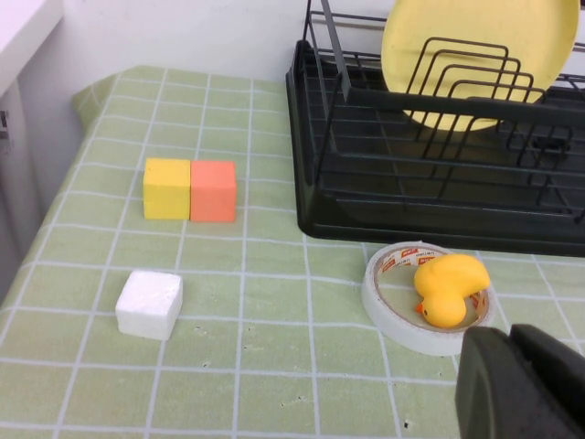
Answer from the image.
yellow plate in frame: Yes.
